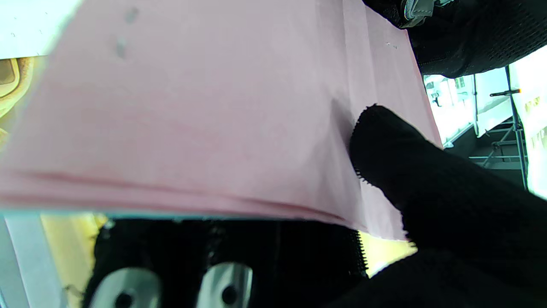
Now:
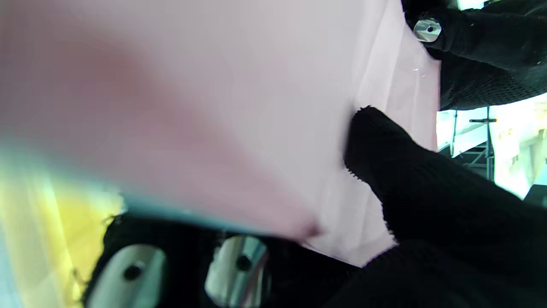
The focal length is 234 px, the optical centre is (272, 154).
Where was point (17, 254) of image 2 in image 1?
[65, 270]
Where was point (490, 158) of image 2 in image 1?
[519, 132]
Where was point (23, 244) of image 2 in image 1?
[69, 261]
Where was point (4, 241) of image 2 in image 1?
[52, 259]
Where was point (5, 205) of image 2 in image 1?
[50, 226]
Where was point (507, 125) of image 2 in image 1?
[533, 94]
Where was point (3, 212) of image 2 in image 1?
[48, 233]
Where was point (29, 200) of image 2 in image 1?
[70, 219]
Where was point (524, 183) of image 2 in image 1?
out of view
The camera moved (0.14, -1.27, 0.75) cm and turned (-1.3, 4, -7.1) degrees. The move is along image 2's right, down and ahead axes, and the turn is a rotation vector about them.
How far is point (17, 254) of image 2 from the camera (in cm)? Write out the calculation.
Same point in image 1: (65, 270)
Lens distortion: too large to triangulate
Estimated depth ~ 30.8 cm
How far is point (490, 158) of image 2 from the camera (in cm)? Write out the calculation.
Same point in image 1: (519, 132)
Lens distortion: small
With the camera's turn undone = (519, 132) rotated by (1.3, -4, 7.1) degrees = (488, 156)
Parallax in x = 488 - 490 = -2 px, too small to triangulate
Estimated depth ~ 119.3 cm
